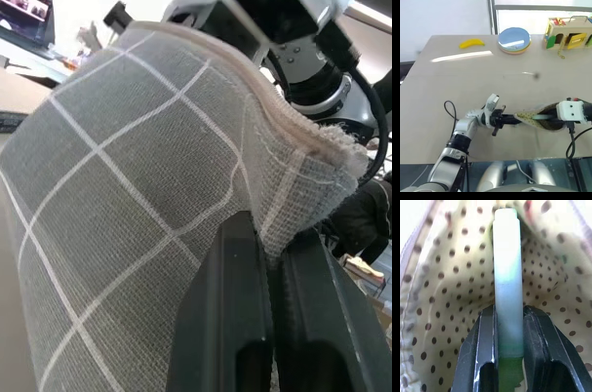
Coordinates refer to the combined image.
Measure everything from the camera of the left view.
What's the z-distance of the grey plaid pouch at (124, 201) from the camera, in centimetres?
The depth is 11.9 cm.
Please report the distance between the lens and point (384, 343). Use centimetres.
Estimated at 6.0 cm.
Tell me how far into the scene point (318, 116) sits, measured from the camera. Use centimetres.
It's about 35.3 cm away.
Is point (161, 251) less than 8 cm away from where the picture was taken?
No.
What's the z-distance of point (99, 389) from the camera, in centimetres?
It's roughly 9.3 cm from the lens.
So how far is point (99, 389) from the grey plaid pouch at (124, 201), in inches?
Somewhere around 2.0 in.
